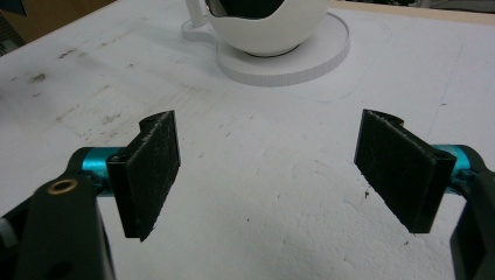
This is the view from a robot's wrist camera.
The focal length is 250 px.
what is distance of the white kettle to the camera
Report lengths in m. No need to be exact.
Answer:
0.24
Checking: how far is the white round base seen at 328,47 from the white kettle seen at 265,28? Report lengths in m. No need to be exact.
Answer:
0.08
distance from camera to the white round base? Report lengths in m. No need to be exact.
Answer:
0.28
